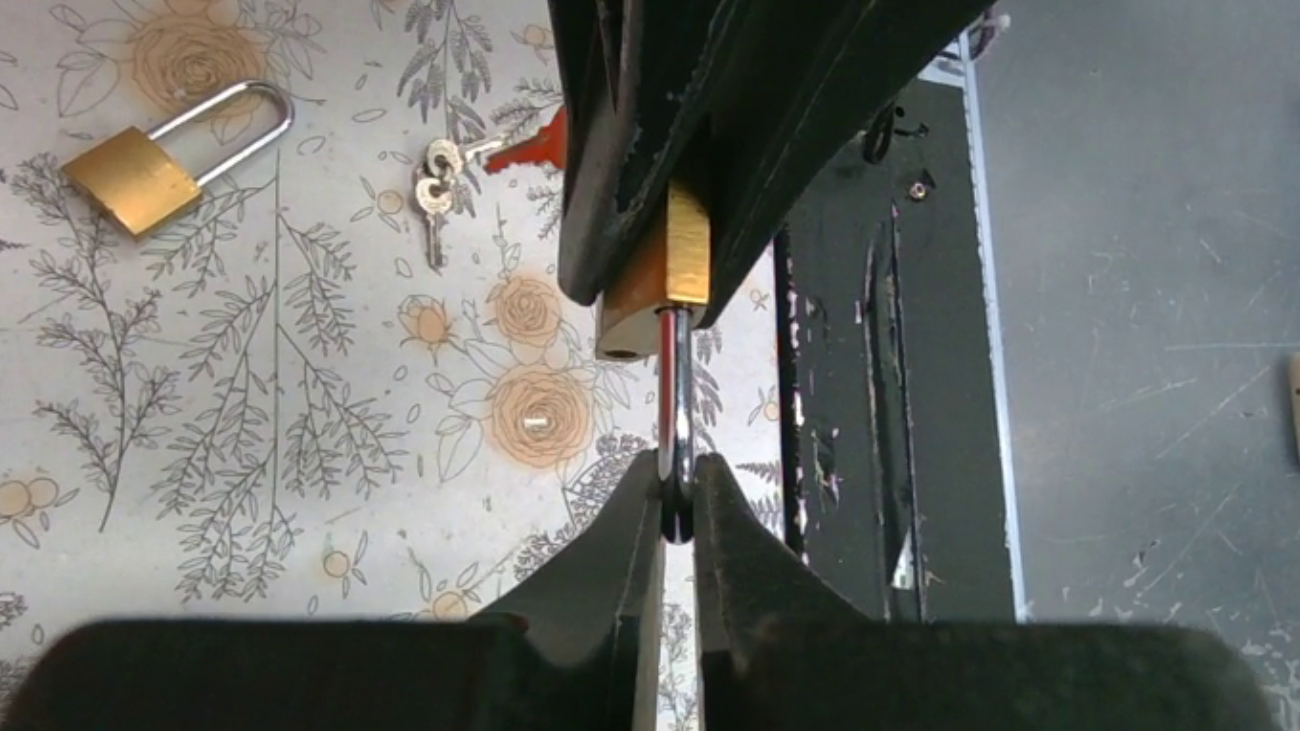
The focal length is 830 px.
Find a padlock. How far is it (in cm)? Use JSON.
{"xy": [129, 175], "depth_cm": 26.0}
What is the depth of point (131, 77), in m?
0.277
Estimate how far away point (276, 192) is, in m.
0.291
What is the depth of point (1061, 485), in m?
0.428
